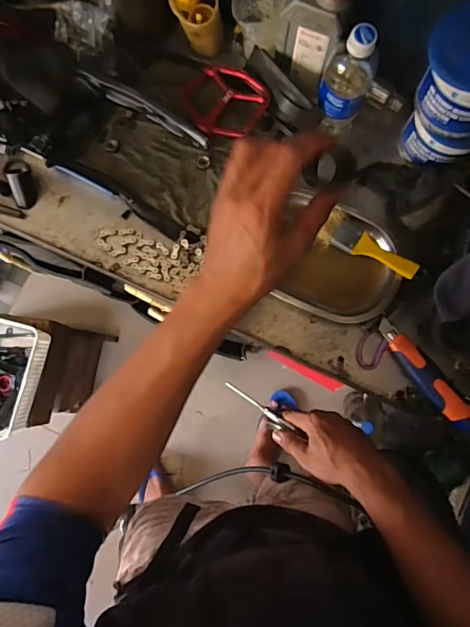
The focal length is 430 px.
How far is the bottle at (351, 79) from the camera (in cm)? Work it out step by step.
Opposite edges: (375, 27), (321, 128)
True size ≈ 14.9 cm
Apparent size = √((375 - 321)² + (128 - 27)²) = 115 px
Depth = focal length × true size / apparent size = 430 × 14.9 / 115 = 55.7 cm
